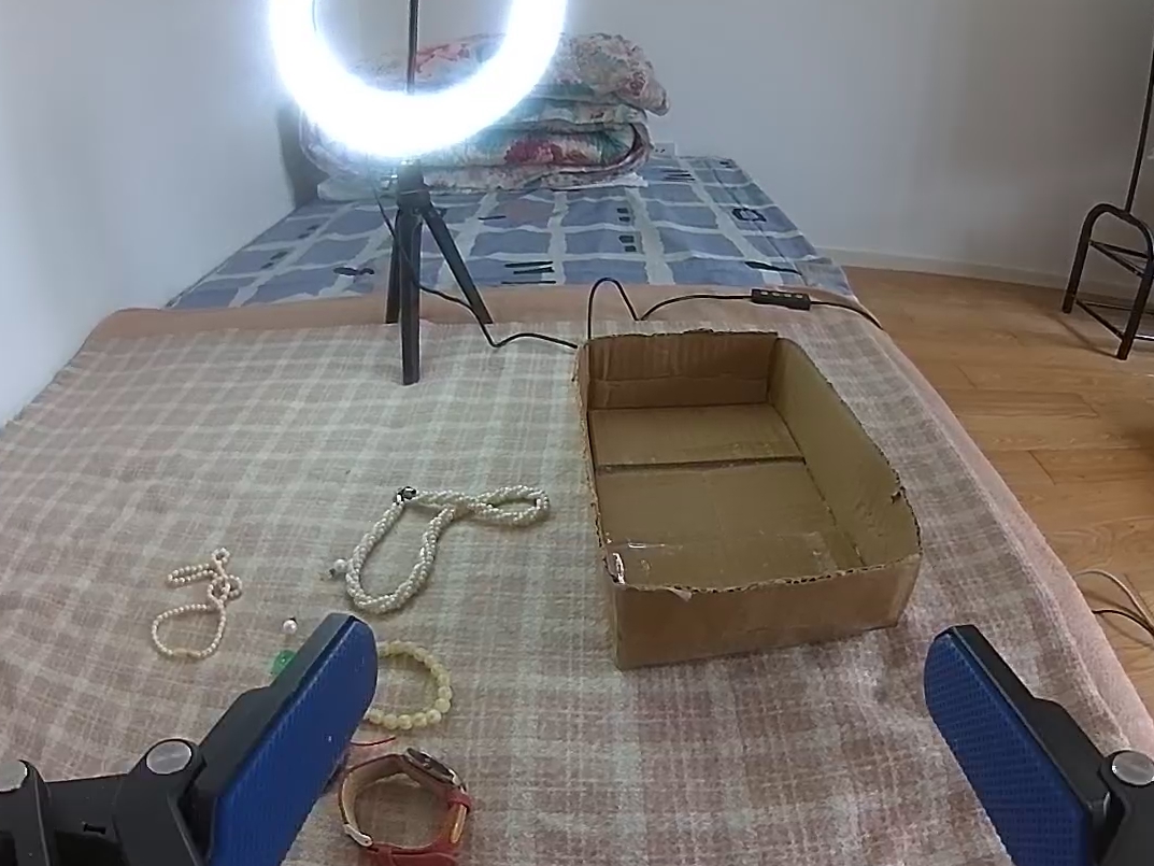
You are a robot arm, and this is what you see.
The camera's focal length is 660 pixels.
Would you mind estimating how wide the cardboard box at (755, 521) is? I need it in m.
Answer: Approximately 0.192 meters.
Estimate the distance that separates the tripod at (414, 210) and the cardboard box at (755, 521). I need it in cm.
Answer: Approximately 41.6 centimeters.
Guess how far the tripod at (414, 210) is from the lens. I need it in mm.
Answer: Approximately 571 millimeters.
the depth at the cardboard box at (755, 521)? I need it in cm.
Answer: Approximately 42.6 centimeters.
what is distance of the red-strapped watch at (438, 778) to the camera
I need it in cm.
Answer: Approximately 25.4 centimeters.
